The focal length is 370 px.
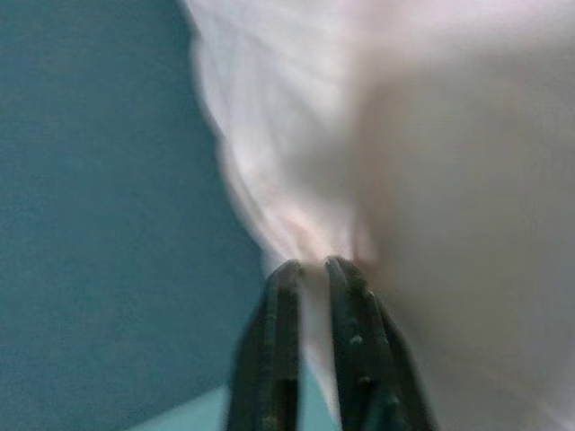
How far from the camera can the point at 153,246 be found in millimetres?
237

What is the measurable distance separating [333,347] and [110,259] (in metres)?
0.189

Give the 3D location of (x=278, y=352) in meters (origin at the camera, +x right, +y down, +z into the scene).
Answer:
(-0.002, 0.026, 0.070)

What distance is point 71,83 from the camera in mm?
244

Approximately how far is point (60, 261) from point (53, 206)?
0.110ft

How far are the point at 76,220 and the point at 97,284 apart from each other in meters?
0.041

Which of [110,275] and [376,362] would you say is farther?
[110,275]

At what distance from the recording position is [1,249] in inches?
7.90

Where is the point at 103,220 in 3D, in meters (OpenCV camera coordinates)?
(-0.117, 0.004, 0.229)

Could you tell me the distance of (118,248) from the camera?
228mm

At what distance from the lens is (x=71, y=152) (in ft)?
0.758

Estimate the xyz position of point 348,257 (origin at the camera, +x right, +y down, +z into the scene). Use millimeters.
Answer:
(16, 12, 100)

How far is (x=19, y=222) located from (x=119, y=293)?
0.068 m

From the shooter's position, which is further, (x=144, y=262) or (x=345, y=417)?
(x=144, y=262)

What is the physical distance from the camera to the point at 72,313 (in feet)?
0.693

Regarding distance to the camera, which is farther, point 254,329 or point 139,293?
point 139,293

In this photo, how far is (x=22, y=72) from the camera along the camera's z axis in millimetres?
230

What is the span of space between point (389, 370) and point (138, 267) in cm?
19.9

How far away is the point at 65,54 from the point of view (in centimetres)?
24.7

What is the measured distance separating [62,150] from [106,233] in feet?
0.195

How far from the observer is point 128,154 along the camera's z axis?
9.74 inches
